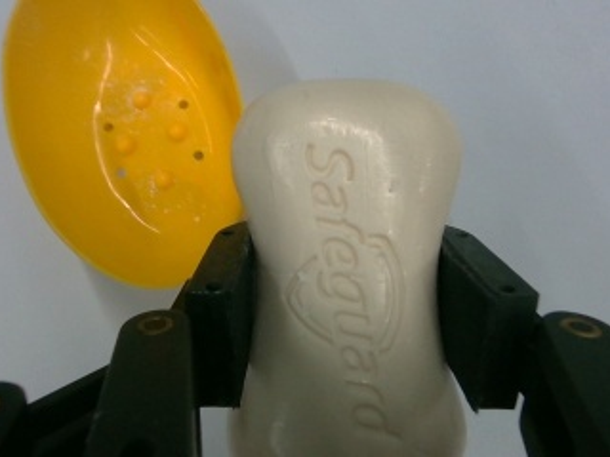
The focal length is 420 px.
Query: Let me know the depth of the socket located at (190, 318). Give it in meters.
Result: There isn't a socket in this view.
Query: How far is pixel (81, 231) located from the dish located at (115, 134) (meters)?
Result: 0.041 m.
